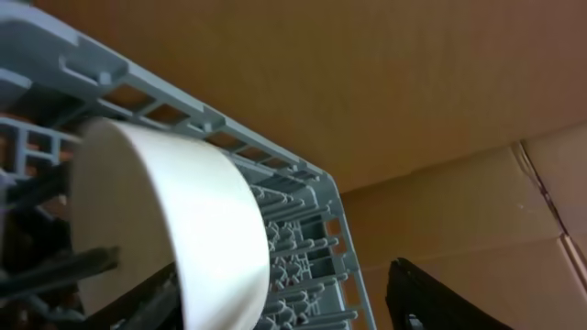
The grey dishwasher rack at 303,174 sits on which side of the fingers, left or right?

right

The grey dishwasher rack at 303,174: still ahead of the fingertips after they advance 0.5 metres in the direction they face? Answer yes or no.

no

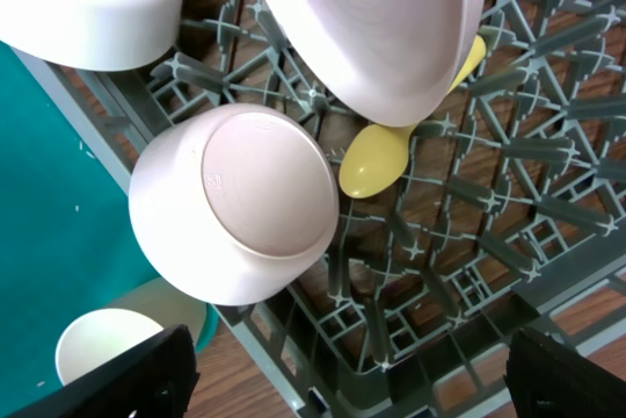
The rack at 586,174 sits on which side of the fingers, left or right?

right

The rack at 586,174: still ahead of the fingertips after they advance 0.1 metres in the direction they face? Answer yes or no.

yes

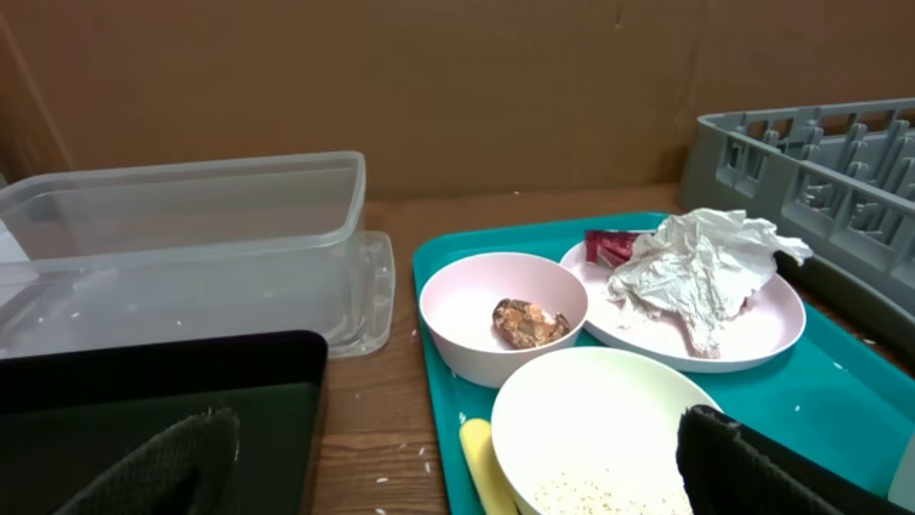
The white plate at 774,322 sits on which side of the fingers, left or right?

right

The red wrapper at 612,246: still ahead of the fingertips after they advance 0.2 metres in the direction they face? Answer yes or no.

yes

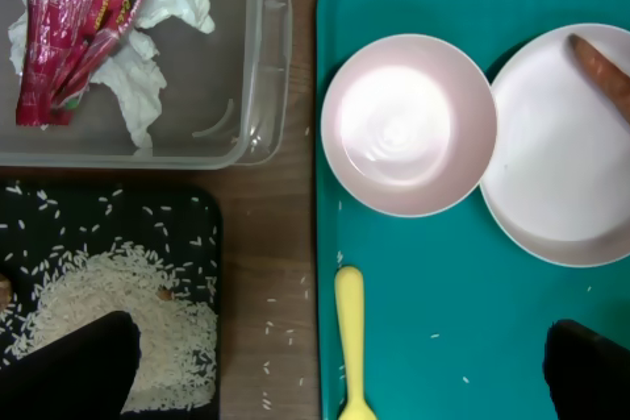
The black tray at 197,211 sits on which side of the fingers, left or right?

left

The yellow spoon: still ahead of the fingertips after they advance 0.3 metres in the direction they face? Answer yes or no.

no

